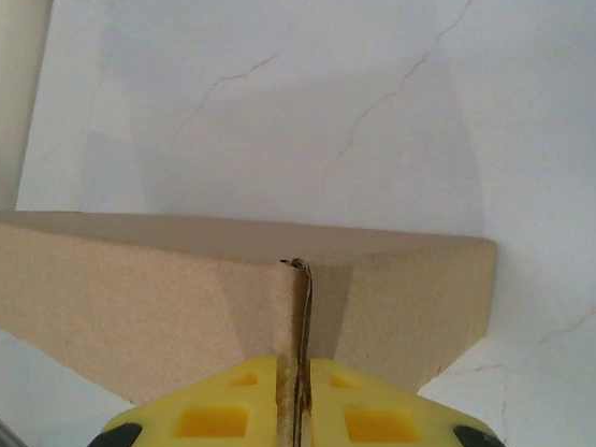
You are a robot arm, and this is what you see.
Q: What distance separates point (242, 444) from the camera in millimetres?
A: 60 mm
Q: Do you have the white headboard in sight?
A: no
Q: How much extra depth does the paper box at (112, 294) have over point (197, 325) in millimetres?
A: 25 mm
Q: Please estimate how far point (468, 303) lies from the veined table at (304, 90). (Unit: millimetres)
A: 195 mm
